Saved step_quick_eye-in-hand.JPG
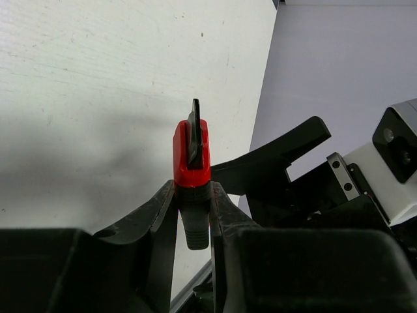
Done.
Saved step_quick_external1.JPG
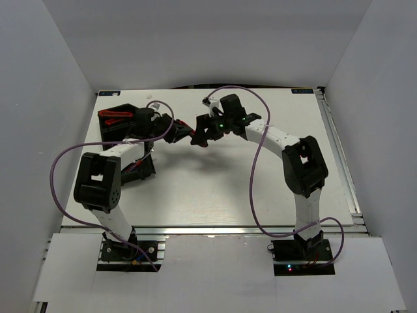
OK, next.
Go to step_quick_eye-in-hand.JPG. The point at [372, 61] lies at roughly 656 millimeters from the camera.
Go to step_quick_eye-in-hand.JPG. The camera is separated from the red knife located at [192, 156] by 108 millimeters.
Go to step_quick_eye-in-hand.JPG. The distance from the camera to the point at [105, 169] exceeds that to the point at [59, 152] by 51 millimeters.
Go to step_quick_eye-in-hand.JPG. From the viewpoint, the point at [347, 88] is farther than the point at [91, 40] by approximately 476 millimeters.
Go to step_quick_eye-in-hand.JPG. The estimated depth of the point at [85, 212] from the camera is 251 millimeters.
